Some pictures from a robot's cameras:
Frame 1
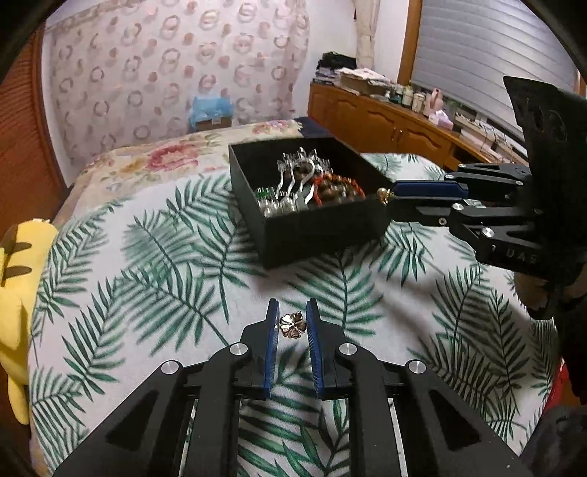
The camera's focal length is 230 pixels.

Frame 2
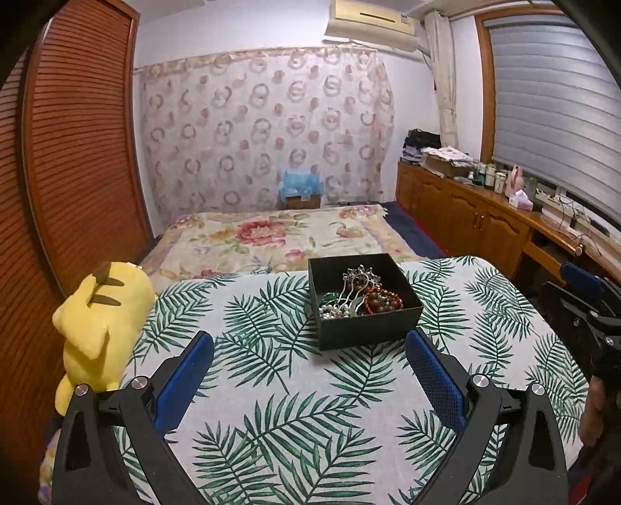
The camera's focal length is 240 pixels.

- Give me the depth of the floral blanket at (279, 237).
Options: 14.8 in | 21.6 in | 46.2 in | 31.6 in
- 46.2 in
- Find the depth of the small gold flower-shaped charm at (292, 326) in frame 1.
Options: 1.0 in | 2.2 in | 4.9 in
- 4.9 in
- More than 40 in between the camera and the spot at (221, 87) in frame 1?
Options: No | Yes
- Yes
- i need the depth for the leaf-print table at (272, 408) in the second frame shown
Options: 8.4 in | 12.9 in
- 8.4 in
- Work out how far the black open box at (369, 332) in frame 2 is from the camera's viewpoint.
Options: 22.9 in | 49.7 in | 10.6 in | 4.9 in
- 10.6 in
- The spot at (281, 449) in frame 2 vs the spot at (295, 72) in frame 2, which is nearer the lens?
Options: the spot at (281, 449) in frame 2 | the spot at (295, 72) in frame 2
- the spot at (281, 449) in frame 2
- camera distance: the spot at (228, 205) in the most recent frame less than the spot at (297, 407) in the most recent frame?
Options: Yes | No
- No
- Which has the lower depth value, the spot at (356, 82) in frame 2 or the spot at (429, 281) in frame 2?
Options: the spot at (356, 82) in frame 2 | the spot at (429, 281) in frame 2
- the spot at (429, 281) in frame 2
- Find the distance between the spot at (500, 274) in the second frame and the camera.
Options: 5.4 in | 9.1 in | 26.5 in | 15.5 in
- 15.5 in
